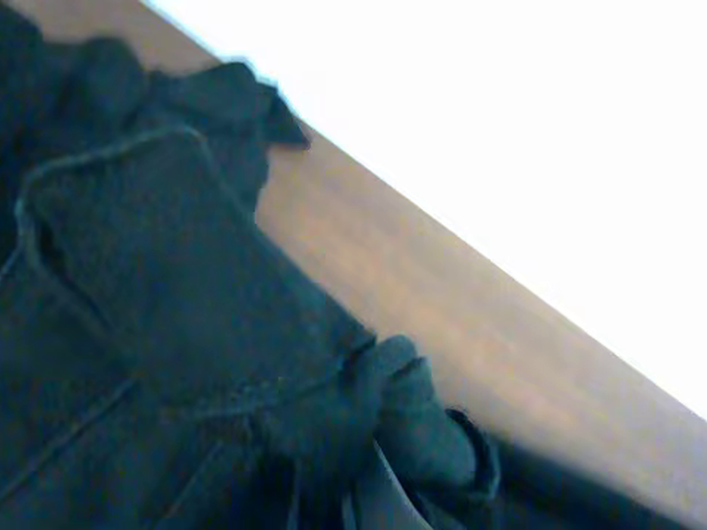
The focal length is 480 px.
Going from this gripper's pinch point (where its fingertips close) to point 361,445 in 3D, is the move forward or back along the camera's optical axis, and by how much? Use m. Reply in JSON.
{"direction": "back", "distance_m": 0.019}

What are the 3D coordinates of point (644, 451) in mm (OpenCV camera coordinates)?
(236, 151, 398)

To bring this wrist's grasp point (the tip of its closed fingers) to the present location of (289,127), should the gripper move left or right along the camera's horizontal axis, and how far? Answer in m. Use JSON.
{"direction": "left", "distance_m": 0.054}

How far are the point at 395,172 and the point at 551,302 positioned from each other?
0.196 meters

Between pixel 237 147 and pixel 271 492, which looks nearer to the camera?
pixel 271 492

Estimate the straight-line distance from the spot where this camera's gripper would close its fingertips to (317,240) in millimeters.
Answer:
289

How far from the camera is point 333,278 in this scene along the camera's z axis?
360mm

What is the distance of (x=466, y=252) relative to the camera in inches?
18.09

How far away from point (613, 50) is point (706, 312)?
0.762 ft

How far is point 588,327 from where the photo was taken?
1.541 feet

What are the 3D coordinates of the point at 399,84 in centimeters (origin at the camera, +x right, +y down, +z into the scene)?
(4.0, -15.9, 42.4)

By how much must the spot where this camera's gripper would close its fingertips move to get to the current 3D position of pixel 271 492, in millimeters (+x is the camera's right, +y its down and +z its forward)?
(-5, -4, -33)

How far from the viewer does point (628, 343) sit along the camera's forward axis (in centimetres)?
46.1

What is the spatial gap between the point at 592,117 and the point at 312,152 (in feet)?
0.771

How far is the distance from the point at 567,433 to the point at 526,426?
0.040 meters

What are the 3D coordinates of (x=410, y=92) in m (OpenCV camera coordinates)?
(0.049, -0.152, 0.423)

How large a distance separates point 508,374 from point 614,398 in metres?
0.116

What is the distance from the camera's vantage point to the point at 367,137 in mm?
463

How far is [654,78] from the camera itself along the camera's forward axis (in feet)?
1.137

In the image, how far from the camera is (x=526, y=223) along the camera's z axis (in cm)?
44.1

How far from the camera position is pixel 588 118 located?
376mm

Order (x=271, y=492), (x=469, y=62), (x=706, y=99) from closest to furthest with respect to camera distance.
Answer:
(x=271, y=492)
(x=706, y=99)
(x=469, y=62)

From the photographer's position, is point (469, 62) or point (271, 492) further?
point (469, 62)

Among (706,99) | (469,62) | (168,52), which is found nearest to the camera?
(706,99)

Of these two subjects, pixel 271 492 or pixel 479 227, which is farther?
pixel 479 227

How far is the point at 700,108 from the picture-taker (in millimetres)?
344

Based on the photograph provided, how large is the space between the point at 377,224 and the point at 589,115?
0.186m
